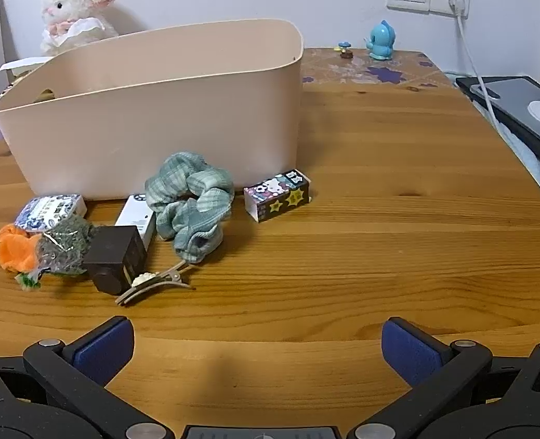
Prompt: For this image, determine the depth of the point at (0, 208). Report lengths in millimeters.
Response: The depth is 364 millimeters.

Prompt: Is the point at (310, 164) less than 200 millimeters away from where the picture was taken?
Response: No

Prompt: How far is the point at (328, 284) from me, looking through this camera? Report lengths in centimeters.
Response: I'd say 26.5 centimeters.

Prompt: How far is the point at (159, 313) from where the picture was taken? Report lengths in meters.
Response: Close to 0.253 meters.

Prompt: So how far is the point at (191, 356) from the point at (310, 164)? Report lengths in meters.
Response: Roughly 0.225 meters.

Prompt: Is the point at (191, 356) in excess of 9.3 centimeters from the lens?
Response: Yes

